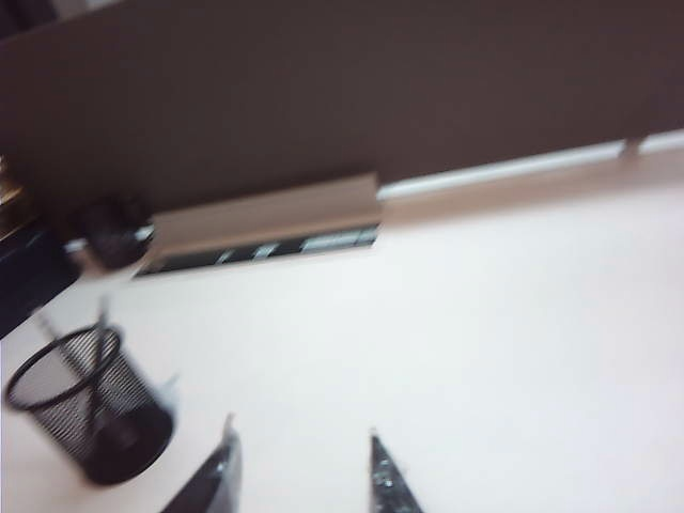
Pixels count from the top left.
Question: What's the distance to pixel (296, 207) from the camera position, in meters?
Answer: 0.693 meters

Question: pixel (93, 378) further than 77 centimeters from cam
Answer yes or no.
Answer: no

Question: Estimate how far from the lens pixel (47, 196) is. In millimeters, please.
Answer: 801 millimeters

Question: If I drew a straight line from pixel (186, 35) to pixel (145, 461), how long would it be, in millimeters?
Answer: 495 millimeters

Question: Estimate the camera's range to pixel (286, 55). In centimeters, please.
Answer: 60.6 centimeters

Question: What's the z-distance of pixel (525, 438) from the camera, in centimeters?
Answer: 31.7 centimeters

